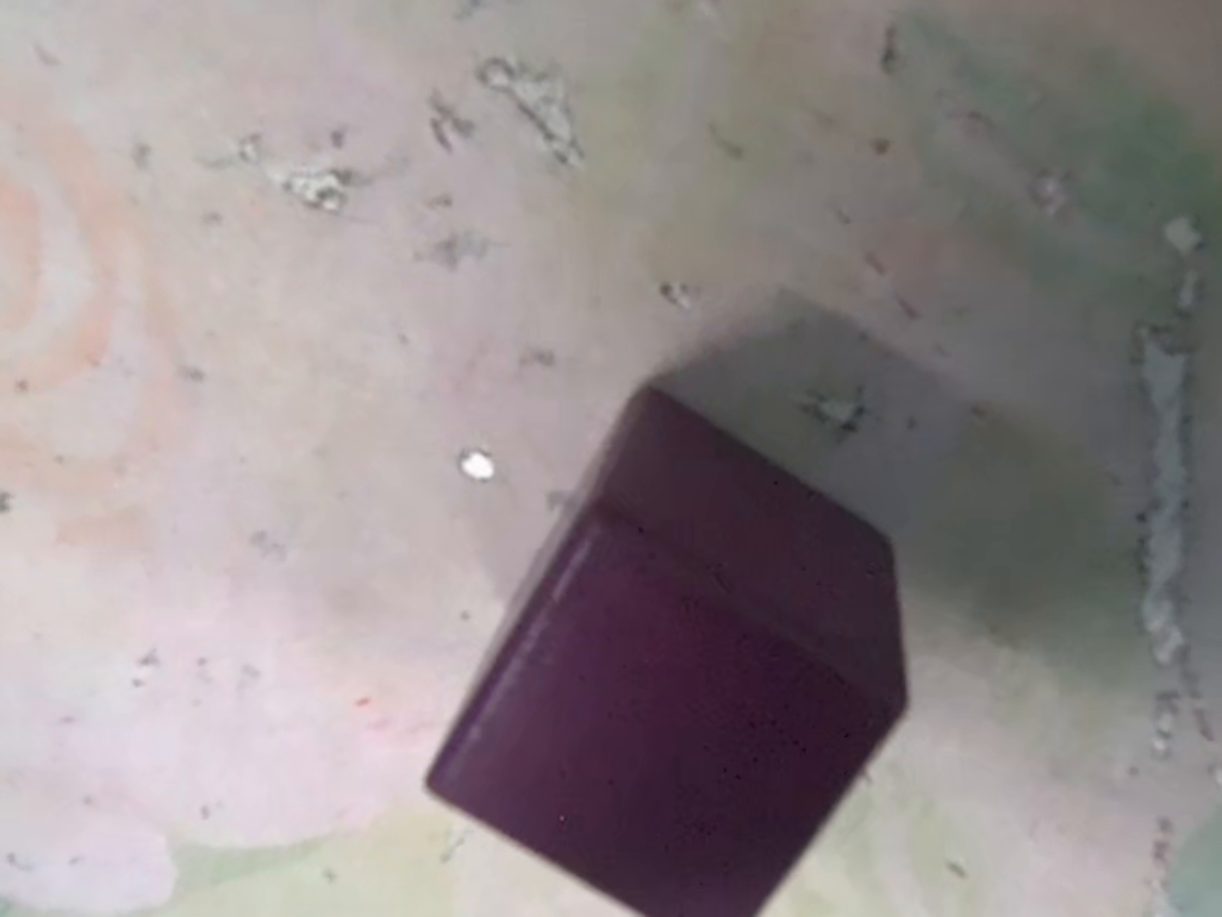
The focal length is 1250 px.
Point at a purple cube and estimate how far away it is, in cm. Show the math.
Pixel: (689, 697)
Edges: (528, 583), (859, 773)
Size in pixels = √((859 − 528)² + (773 − 583)²) = 382 px
True size ≈ 2.9 cm
Depth = focal length × true size ÷ size in pixels = 1250 × 2.9 ÷ 382 = 9.5 cm
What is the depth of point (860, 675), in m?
0.096
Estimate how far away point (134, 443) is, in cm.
12.4
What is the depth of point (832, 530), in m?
0.115
